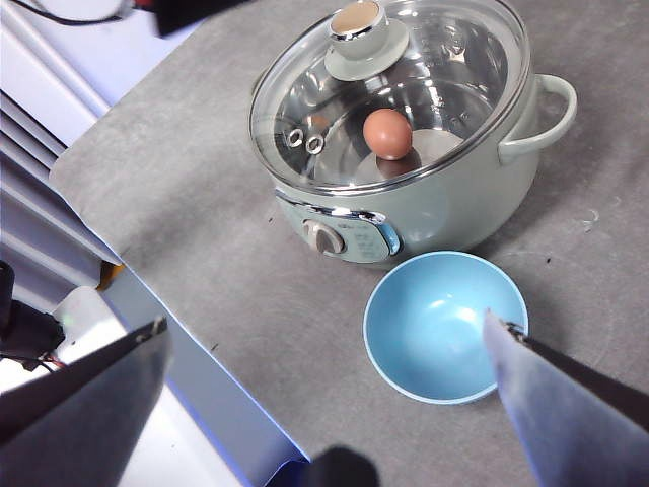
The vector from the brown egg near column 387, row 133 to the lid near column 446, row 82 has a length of 3.4 in.
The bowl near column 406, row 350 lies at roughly 14.9 in from the camera.
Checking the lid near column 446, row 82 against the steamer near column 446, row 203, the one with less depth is the steamer.
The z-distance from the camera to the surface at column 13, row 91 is 45.7 in.
